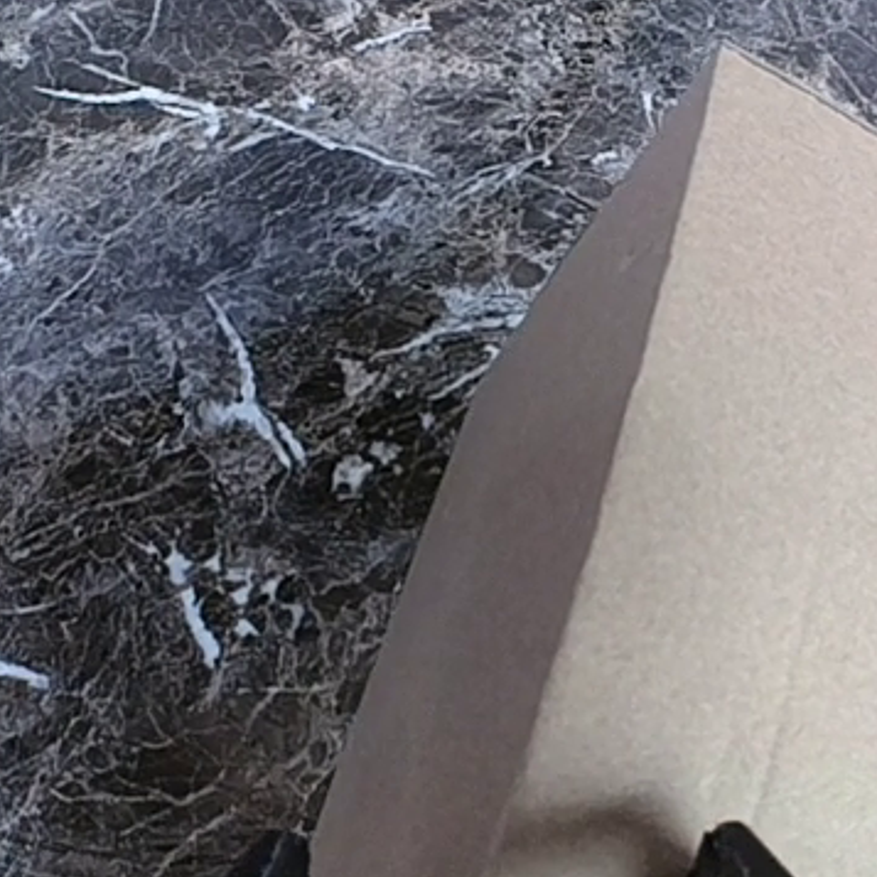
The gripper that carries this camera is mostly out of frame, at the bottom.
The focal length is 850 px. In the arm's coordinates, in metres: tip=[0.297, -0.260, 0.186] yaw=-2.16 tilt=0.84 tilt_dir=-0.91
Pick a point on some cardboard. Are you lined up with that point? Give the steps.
Cardboard: pixel (696, 541)
Where the gripper would land if it went straight down: (513, 871)
Error right in the image ≈ 0.025 m
Error up in the image ≈ 0.042 m
Image right, in the arm's axes = (cos(yaw), sin(yaw)) = (cos(-2.16), sin(-2.16)) = (-0.556, -0.831)
Image up, in the arm's axes = (-sin(yaw), cos(yaw)) = (0.831, -0.556)
Move = error right × image right + error up × image up = 0.025 × (-0.556, -0.831) + 0.042 × (0.831, -0.556) = (0.021, -0.044) m
New position = tip + move = (0.297, -0.260) + (0.021, -0.044) = (0.318, -0.304) m
Distance to move = √(0.021² + (-0.044)²) = 0.049 m
Lined up (within 0.02 m)? 0.049 ≥ 0.02, so no
